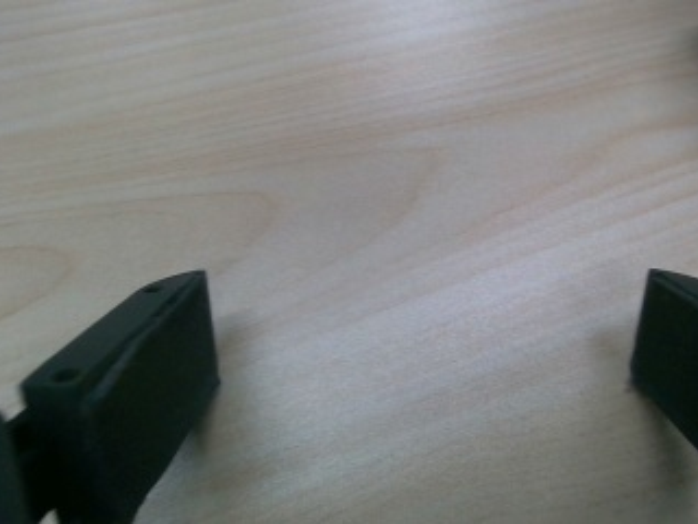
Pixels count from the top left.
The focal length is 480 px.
Estimate the distance between the camera and the point at x=210, y=138. [millimetres] Tell me briefly.
About 131 mm from the camera.
How long would a straight line from the point at x=221, y=234 to the point at x=3, y=167 be, in millimetres? Tell me briefly.
It's about 64 mm.
The point at x=297, y=394 — depth, in millimetres? Tell me briefly.
The camera is 101 mm from the point at x=297, y=394.
Which one is closer to the lens, the point at x=101, y=36 or the point at x=572, y=298, in this image? Tell me briefly.
The point at x=572, y=298 is closest.
How far is the point at x=101, y=36 from the point at x=297, y=394, in millimetres? Tell me briefly.
It's about 127 mm.
What's the distance from my viewpoint to the point at x=221, y=234, in millimetres? Tell me briefly.
The point at x=221, y=234 sits about 118 mm away.
